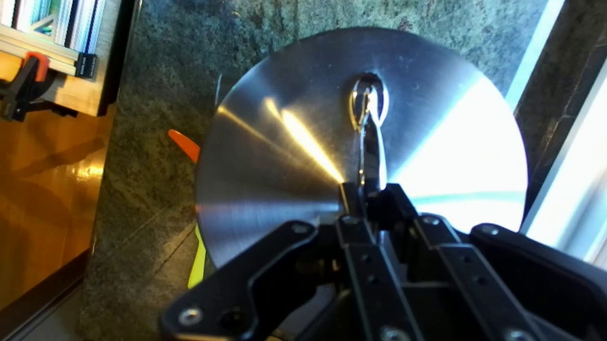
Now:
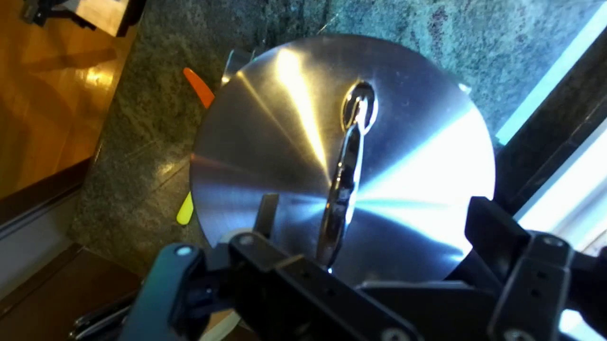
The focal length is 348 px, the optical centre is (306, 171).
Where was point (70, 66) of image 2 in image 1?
[60, 164]
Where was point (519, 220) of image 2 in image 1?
[542, 206]
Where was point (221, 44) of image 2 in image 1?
[200, 99]
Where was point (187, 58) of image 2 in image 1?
[170, 120]
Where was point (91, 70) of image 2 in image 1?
[81, 163]
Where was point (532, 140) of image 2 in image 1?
[529, 123]
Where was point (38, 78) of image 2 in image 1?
[30, 182]
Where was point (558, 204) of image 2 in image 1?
[575, 180]
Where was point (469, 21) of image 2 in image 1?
[434, 24]
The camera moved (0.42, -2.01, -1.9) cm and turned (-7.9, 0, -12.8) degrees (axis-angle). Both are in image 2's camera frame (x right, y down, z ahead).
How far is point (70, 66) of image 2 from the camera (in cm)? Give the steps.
Same point in image 1: (60, 164)
Lens distortion: small
Corrected for the turn = (60, 164) rotated by (7.9, 0, 12.8) degrees = (67, 60)
Shift in y = 60 - 66 = -6 px, too small to triangulate
Estimated depth ≈ 147.5 cm
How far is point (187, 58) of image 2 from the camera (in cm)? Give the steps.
Same point in image 1: (170, 120)
Lens distortion: small
Corrected for the turn = (170, 120) rotated by (7.9, 0, 12.8) degrees = (186, 40)
Shift in y = 40 - 58 = -18 px
Pixels from centre = 40 - 171 = -131 px
Depth = (focal length × move down - pixels from centre × move ahead) / shift = (348 × (-2.01) - (-131) × (-1.9)) / (-18) = (-699.48 - 248.9) / (-18) = -948.38 / (-18) = 52.7 cm
